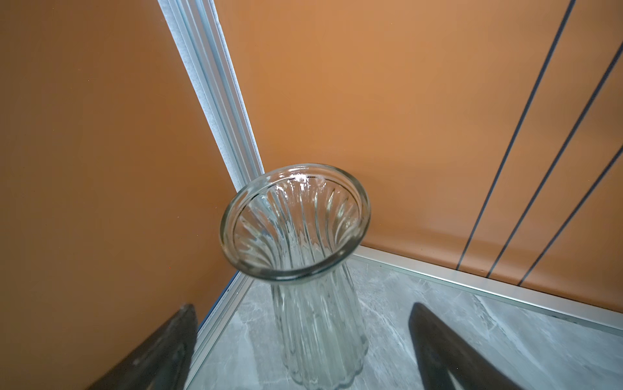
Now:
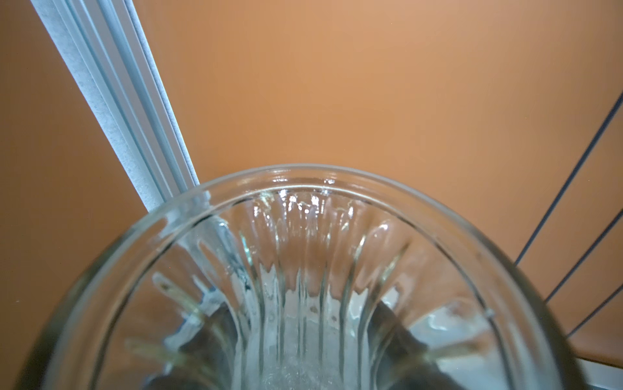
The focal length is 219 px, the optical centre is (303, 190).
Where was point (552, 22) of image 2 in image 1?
[478, 56]
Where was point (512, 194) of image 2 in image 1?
[470, 164]
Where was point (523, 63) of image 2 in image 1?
[465, 80]
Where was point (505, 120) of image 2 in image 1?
[458, 114]
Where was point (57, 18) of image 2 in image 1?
[190, 62]
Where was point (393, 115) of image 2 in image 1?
[386, 111]
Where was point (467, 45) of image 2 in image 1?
[428, 69]
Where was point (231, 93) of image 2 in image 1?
[282, 98]
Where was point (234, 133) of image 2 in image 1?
[283, 123]
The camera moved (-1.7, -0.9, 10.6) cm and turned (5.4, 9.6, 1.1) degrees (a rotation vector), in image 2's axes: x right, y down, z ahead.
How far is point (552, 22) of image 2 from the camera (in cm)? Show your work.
In image 1: (478, 56)
Lens distortion: small, but non-square pixels can throw off triangulation
Depth by eye ~ 11.7 cm
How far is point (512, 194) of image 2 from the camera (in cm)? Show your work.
In image 1: (470, 164)
Lens distortion: small
Corrected for the turn = (470, 164) rotated by (-5.4, -9.6, -1.1) degrees = (417, 184)
Shift in x = 417 - 512 = -95 px
Pixels from centre = 417 - 303 = 114 px
Depth = (focal length * move right - pixels from centre * move ahead) / shift = (219 * (-1.7) - 114 * 10.6) / (-95) = (-372.3 - 1208.4) / (-95) = -1580.7 / (-95) = 16.6 cm
